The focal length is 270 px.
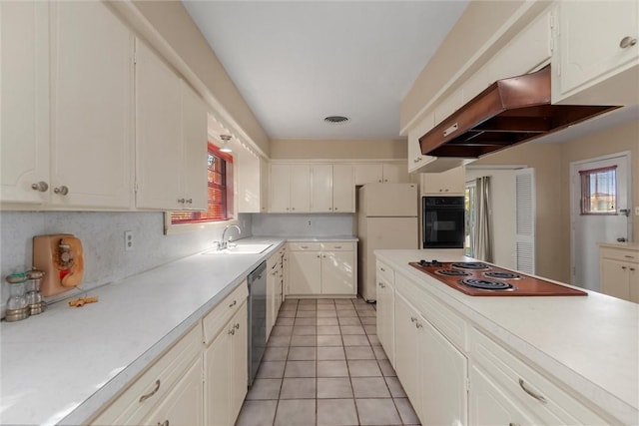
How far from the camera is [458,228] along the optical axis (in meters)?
3.85

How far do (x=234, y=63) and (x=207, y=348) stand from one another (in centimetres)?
214

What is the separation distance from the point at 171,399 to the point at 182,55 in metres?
1.70

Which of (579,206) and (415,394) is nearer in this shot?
(415,394)

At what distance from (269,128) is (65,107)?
10.4 ft

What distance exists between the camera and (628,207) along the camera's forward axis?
348cm

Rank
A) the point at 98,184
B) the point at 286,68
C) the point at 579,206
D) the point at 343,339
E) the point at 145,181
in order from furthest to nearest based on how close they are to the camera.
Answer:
the point at 579,206 > the point at 343,339 > the point at 286,68 > the point at 145,181 > the point at 98,184

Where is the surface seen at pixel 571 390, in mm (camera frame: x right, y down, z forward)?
(624, 440, 667)

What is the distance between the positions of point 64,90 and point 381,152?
4102 mm

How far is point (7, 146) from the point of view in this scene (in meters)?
0.71

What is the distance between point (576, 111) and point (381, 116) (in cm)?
242

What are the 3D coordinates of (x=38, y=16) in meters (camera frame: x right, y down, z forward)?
(-0.83, -0.58, 0.80)

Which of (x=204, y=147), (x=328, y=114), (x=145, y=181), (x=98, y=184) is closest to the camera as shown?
(x=98, y=184)

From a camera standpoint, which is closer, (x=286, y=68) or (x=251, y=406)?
(x=251, y=406)

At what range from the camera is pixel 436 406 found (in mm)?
1363

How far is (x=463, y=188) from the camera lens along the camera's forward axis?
3.86m

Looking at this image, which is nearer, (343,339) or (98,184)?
(98,184)

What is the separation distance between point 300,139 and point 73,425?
4266 mm

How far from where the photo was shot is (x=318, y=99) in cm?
294

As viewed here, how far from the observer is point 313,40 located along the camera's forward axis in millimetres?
1943

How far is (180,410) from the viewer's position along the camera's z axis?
96 centimetres

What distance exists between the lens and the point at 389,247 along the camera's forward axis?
3.94 metres

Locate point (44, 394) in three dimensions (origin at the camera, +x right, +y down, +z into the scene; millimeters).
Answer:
(-573, 378, 561)
